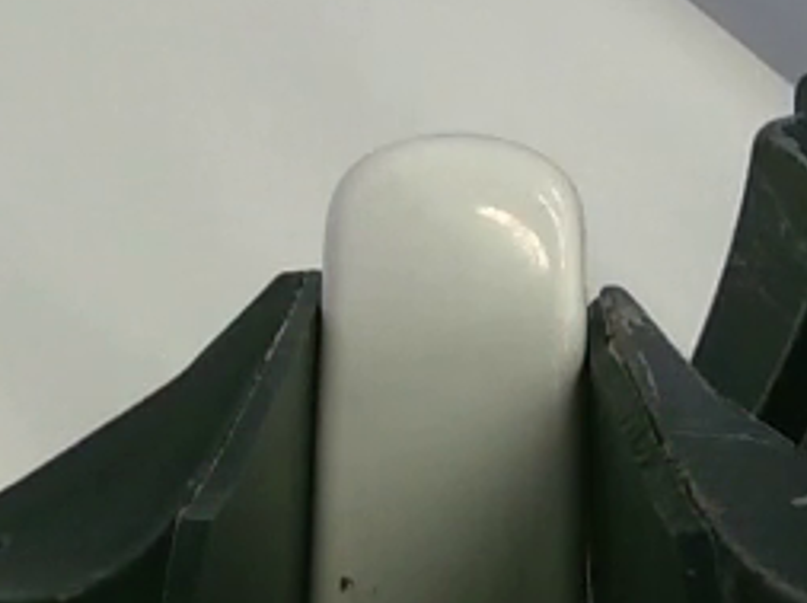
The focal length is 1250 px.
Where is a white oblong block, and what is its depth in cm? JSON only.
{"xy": [451, 473], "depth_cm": 12.0}
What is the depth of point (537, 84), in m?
0.683
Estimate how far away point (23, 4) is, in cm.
59.6
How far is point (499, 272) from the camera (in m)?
0.126
